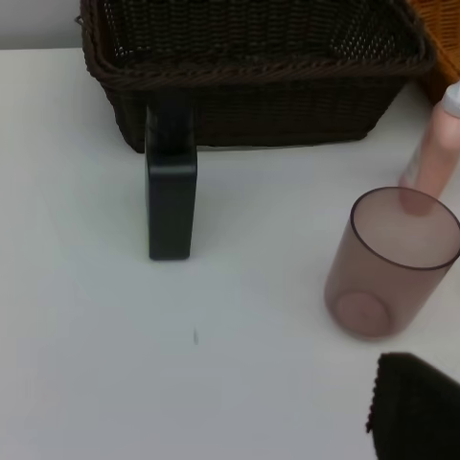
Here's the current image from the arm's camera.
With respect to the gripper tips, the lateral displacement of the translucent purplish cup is 14 cm right.
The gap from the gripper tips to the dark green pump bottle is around 28 cm.
